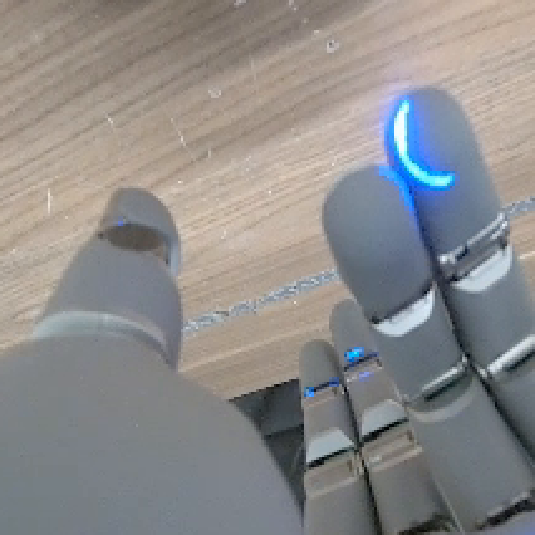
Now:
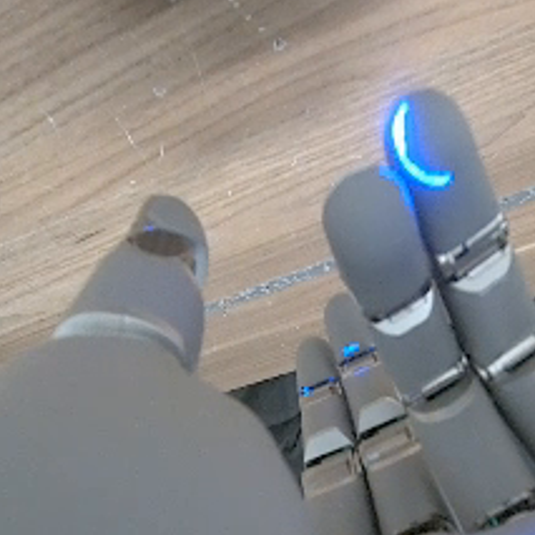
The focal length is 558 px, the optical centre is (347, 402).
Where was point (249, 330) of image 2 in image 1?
[272, 332]
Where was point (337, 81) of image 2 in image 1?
[382, 82]
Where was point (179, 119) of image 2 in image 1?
[230, 120]
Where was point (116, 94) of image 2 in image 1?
[174, 95]
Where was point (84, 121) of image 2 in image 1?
[141, 122]
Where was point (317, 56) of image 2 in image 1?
[366, 58]
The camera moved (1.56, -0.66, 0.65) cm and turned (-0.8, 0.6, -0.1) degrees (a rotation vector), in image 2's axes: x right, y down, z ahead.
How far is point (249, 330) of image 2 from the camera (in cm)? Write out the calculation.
In image 1: (272, 332)
Lens distortion: small, but non-square pixels can throw off triangulation
Depth by eye ≈ 48.6 cm
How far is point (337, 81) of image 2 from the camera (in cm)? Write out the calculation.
In image 1: (382, 82)
Lens distortion: small, but non-square pixels can throw off triangulation
Depth by eye ≈ 21.1 cm
